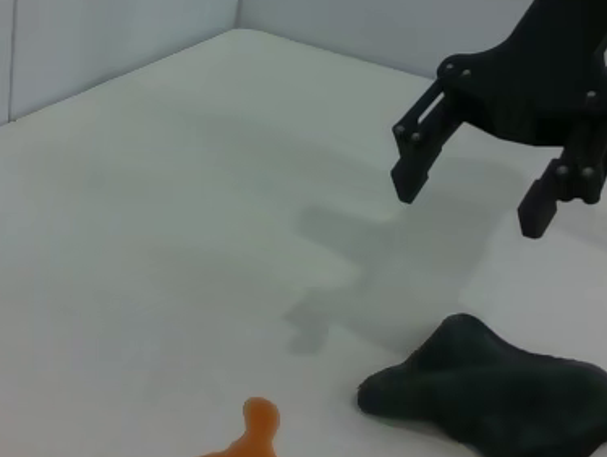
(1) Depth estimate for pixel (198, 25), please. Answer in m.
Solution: 0.947m
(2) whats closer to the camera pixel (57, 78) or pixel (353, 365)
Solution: pixel (353, 365)
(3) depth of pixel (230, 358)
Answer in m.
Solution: 0.500m
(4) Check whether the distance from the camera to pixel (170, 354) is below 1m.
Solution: yes
